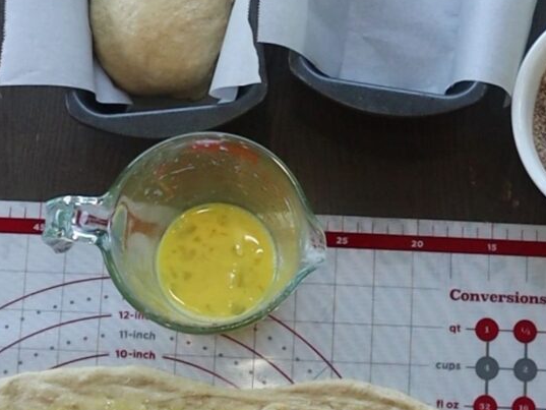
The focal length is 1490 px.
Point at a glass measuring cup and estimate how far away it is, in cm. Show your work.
Position in the image: (172, 197)
Edge pixels: (45, 228), (311, 214)
Size in pixels = √((311 − 45)² + (228 − 214)²) = 266 px
Real size ≈ 17.1 cm
Distance from the camera = focal length × real size ÷ size in pixels = 1490 × 17.1 ÷ 266 = 95.8 cm
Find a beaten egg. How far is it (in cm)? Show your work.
Position in the image: (216, 260)
Edge pixels: (157, 261), (276, 259)
Size in pixels = √((276 − 157)² + (261 − 259)²) = 119 px
Real size ≈ 7.8 cm
Distance from the camera = focal length × real size ÷ size in pixels = 1490 × 7.8 ÷ 119 = 97.7 cm
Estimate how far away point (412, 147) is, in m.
1.02
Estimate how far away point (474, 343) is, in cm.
101.5
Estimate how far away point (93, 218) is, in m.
0.93
